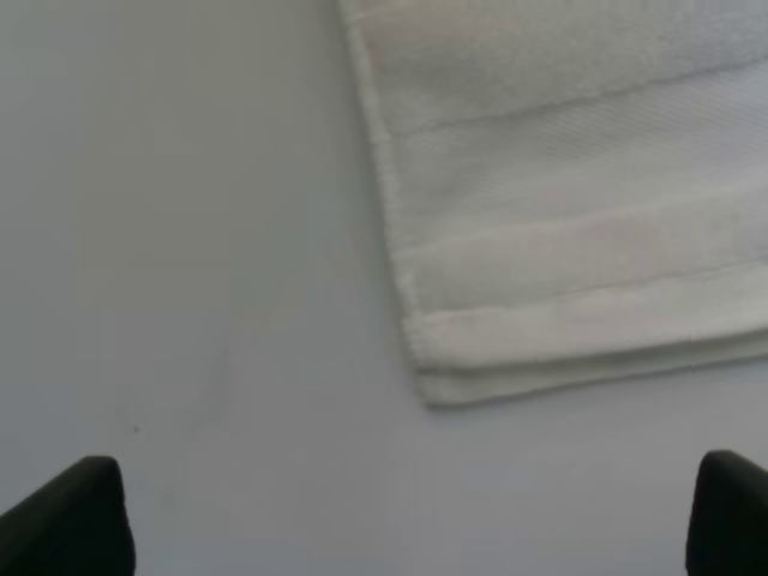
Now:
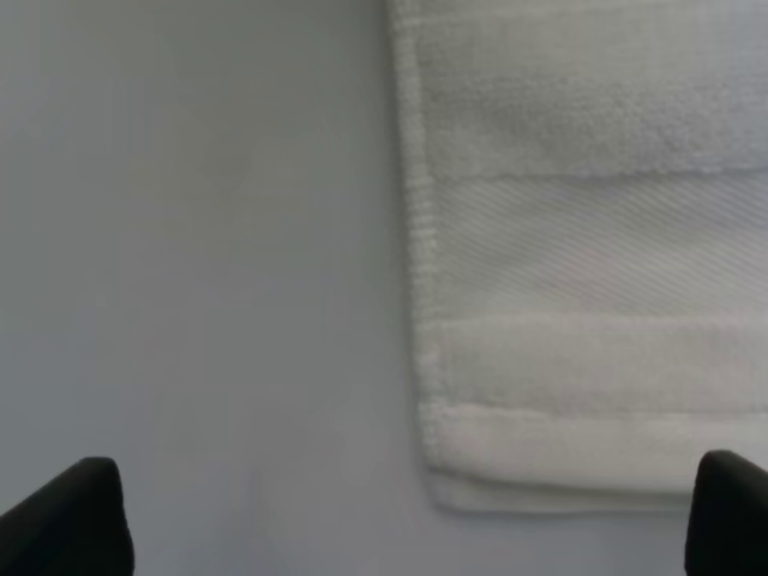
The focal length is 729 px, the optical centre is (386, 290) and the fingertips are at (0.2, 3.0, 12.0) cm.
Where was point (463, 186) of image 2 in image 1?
[413, 137]
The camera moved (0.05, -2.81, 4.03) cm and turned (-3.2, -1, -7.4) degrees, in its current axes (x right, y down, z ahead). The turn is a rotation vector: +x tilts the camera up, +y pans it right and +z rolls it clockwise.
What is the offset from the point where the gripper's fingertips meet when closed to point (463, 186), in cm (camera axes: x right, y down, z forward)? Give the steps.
Same point in image 1: (413, 137)
Lens distortion: small
With the camera's turn undone = (413, 137) rotated by (3.2, 1, 7.4) degrees = (449, 100)
Shift in y = 100 - 186 = -86 px
Pixels from centre = 100 - 290 = -190 px
Depth = (focal length * move down - pixels from centre * move ahead) / shift = (729 * (-2.81) - (-190) * 4.03) / (-86) = (-2048.49 - (-765.7)) / (-86) = -1282.79 / (-86) = 14.9 cm
Right of the camera = (x - centre x) * depth / focal length = (463 - 386) * 14.9 / 729 = 1.6 cm
Down from the camera = (y - centre y) * depth / focal length = (186 - 290) * 14.9 / 729 = -2.1 cm
From the fingertips = (right, down, depth) - fingertips = (1.6, -2.1, 14.9) - (0.2, 3.0, 12.0) = (1.4, -5.1, 2.9) cm
Would closing now pinch that exact spot? no
